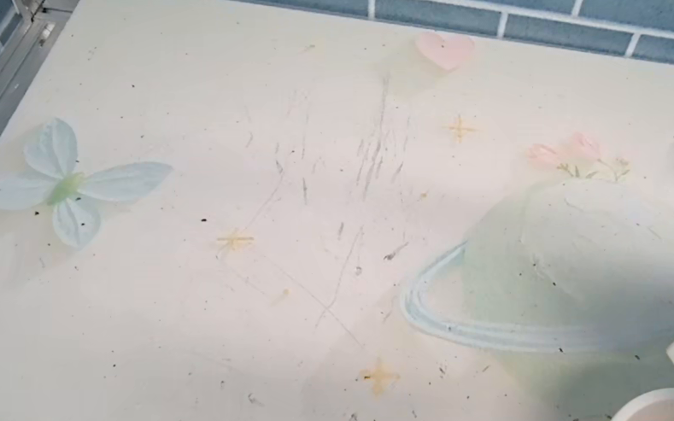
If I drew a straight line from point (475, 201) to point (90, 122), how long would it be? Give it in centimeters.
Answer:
approximately 29.7 centimeters
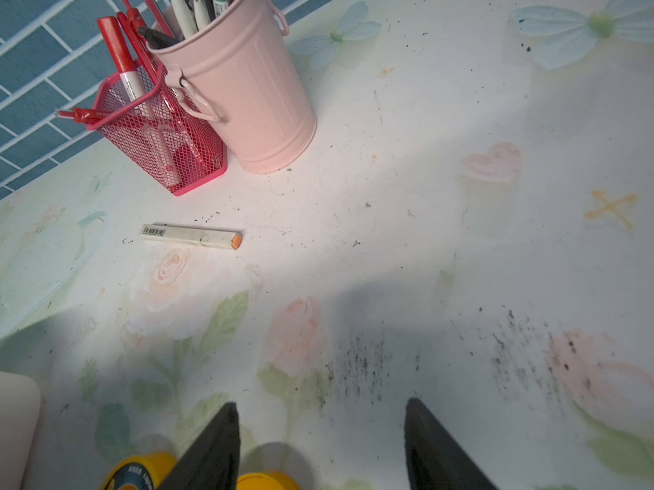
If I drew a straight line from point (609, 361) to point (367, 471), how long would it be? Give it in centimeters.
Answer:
approximately 12.9 centimeters
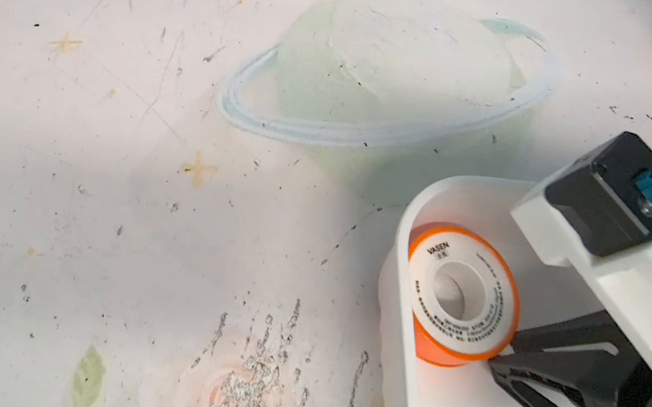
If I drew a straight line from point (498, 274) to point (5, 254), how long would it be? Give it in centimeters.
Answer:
approximately 28.6 centimeters
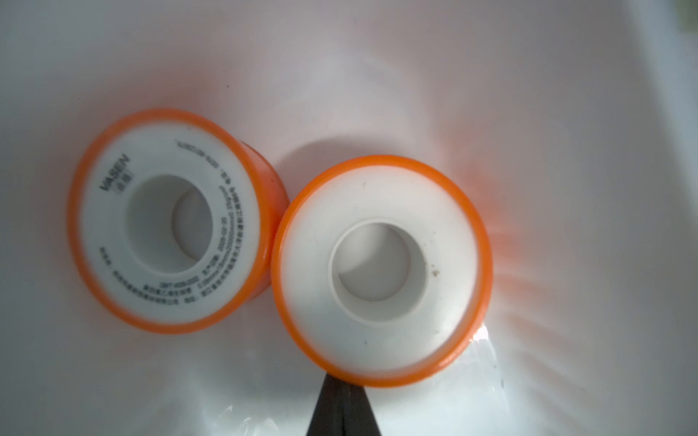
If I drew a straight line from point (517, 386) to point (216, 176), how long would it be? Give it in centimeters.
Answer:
approximately 14.1 centimeters
